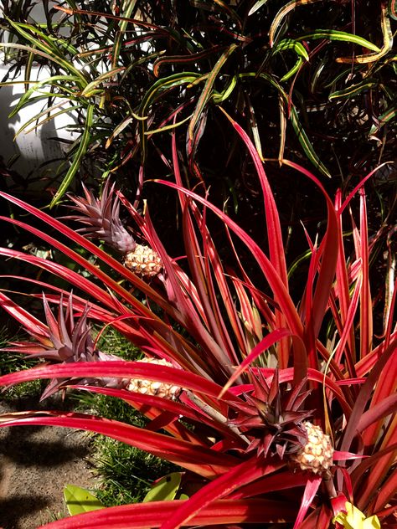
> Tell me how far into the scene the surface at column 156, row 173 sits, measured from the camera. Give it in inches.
58.0
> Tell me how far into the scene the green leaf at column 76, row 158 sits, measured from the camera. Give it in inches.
48.9
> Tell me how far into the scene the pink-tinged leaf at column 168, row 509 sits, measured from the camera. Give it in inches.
38.2
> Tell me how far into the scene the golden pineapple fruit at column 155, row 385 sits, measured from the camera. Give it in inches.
38.8
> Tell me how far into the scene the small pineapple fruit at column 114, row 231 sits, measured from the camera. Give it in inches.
46.4
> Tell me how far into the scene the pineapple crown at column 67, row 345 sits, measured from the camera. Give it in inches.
36.5
